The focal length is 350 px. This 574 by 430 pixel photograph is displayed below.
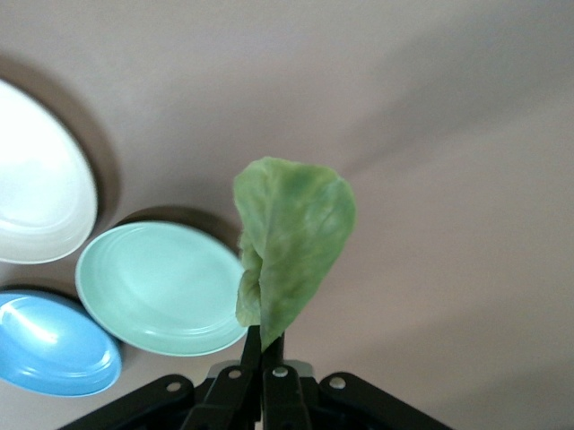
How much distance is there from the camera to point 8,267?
1.357ft

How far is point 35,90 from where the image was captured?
0.302m

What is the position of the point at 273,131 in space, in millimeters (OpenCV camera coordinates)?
(-15, -77, 314)

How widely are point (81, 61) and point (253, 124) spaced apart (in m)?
0.152

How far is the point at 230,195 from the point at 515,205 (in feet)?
0.919

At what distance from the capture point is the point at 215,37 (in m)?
0.276

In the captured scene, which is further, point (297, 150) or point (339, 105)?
point (297, 150)

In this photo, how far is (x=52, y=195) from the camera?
350 mm

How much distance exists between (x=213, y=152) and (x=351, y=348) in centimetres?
30.6

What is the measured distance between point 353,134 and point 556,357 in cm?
39.9

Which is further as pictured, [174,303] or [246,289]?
[174,303]

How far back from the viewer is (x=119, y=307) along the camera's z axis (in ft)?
1.348

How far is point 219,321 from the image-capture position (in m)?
0.412

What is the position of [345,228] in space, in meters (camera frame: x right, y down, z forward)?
(0.024, 0.005, 0.145)

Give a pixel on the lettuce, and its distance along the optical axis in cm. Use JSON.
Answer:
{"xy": [291, 246], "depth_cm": 14.0}

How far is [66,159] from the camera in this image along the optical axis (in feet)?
1.079

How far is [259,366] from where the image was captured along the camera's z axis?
0.408 feet

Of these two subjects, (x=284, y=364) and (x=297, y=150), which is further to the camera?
(x=297, y=150)
